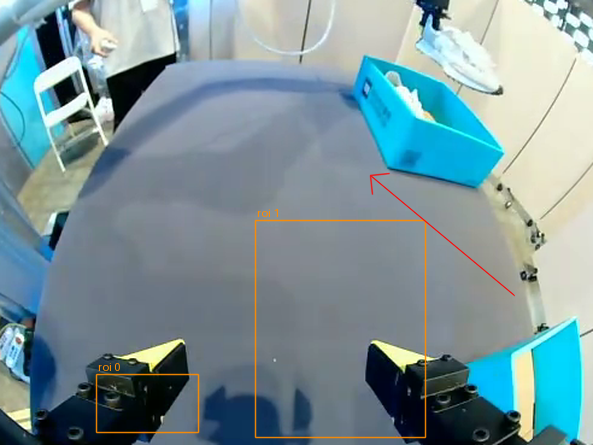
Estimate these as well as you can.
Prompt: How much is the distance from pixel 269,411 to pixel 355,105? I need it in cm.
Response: 74.1 centimetres.

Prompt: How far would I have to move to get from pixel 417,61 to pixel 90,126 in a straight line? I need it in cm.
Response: 280.9 centimetres.

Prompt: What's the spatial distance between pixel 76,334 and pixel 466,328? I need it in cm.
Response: 62.1 centimetres.

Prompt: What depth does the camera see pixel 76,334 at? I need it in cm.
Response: 23.4 centimetres.

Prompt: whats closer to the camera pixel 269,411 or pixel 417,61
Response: Pixel 269,411.

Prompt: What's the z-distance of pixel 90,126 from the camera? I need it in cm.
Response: 166.4 centimetres.

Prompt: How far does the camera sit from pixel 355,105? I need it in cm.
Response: 67.5 centimetres.

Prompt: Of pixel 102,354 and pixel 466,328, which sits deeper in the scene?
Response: Pixel 466,328.

